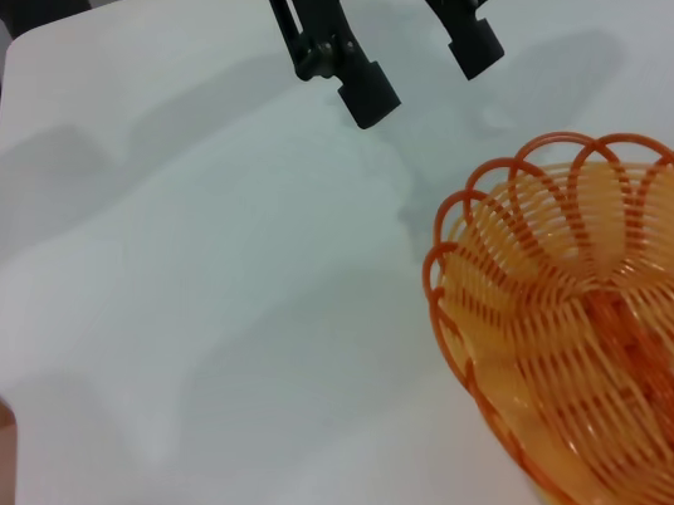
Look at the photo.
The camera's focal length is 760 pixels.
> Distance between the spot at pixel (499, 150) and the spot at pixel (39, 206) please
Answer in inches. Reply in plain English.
The vector from the spot at pixel (499, 150) to the spot at pixel (39, 206) has a length of 10.7 inches.
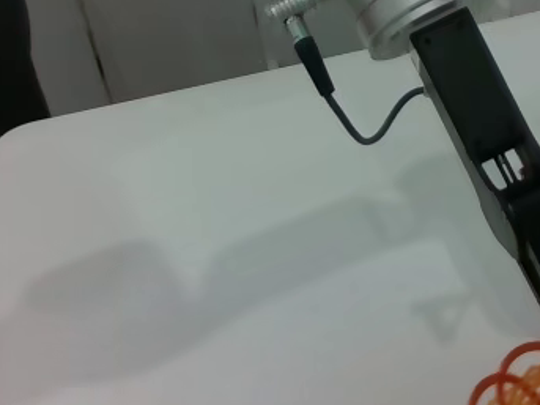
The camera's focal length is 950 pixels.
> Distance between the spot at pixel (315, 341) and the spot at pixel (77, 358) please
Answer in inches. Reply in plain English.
The vector from the spot at pixel (315, 341) to the spot at pixel (77, 358) has a length of 4.9 inches.
